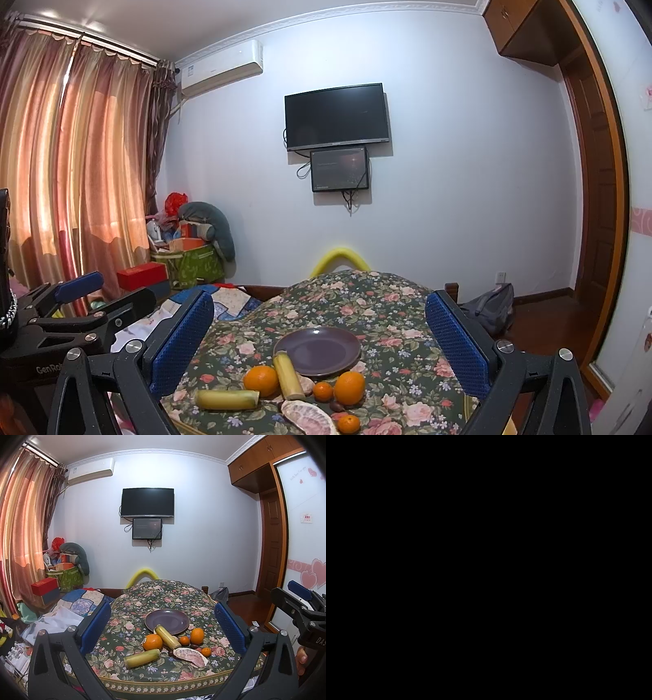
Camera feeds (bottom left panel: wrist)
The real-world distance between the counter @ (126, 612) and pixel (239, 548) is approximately 2.1 m.
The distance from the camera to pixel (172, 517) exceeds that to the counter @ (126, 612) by 1.1 m.
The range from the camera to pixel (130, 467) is 1.5 m.
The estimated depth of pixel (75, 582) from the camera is 1.4 m.
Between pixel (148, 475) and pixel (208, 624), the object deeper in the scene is pixel (148, 475).
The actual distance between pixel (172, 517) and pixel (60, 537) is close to 1.9 m.
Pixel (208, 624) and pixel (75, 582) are 1.7 m apart.
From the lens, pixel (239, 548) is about 1.9 m away.
